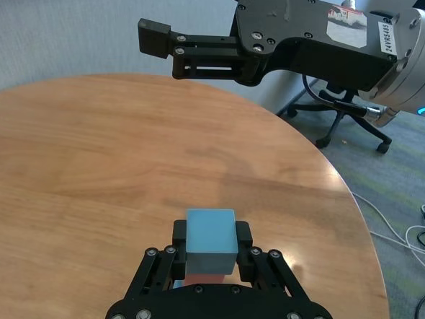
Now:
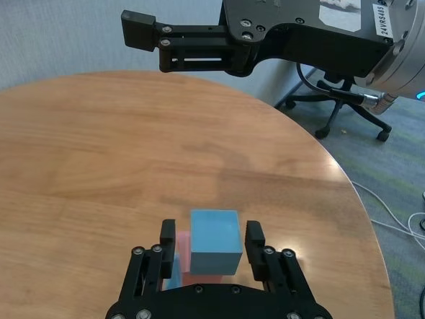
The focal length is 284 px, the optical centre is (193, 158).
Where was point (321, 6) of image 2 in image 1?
[329, 22]
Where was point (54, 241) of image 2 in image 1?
[58, 238]
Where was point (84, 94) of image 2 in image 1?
[91, 95]
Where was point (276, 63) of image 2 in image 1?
[281, 72]
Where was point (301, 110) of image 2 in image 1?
[302, 118]
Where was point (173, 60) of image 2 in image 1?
[186, 67]
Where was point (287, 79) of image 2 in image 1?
[290, 87]
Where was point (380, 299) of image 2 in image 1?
[377, 308]
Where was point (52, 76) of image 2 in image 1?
[60, 76]
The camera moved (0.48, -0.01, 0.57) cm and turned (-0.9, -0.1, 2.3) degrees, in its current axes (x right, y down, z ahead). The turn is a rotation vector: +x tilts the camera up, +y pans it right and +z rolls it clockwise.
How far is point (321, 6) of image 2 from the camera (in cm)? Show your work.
Same point in image 1: (329, 22)
Lens distortion: small
Corrected for the turn = (329, 22) rotated by (0.9, 0.1, -2.3) degrees = (325, 11)
Parallax in y = 11 - 6 = 5 px, too small to triangulate
Depth ≈ 16.2 cm
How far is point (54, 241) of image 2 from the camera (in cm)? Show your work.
Same point in image 1: (58, 238)
Lens distortion: small
Corrected for the turn = (58, 238) rotated by (0.9, 0.1, -2.3) degrees = (62, 238)
Parallax in x = 62 - 54 = 8 px, too small to triangulate
Depth ≈ 26.4 cm
